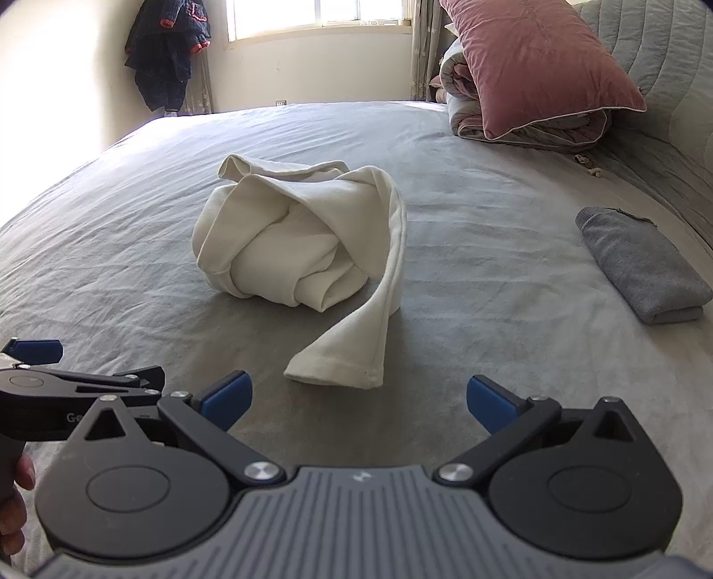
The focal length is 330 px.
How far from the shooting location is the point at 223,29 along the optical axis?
5.712 feet

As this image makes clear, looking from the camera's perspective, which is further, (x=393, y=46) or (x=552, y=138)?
(x=393, y=46)

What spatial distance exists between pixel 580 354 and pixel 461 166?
46.1 centimetres

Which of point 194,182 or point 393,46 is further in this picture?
point 393,46

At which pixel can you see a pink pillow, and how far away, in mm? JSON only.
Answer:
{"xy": [539, 67], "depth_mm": 498}

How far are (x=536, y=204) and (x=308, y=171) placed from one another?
0.361 meters

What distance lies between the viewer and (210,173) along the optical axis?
0.613 m

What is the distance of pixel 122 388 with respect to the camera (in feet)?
0.388

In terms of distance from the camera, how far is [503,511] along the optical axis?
0.143 ft

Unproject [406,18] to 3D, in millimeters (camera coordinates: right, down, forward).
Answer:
(333, -1972, 1721)

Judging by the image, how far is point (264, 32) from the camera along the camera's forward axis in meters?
1.810

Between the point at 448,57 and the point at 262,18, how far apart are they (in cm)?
202.4

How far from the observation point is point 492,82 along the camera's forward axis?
0.584 m

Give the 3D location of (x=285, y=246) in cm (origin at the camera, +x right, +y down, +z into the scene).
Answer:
(-6.4, -4.3, 28.0)

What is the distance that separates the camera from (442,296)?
0.315 meters

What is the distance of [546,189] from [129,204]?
0.802 m

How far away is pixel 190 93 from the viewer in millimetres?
1951

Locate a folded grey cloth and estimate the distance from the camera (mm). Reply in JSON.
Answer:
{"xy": [642, 267], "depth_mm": 288}

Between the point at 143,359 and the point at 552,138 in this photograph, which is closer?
the point at 143,359
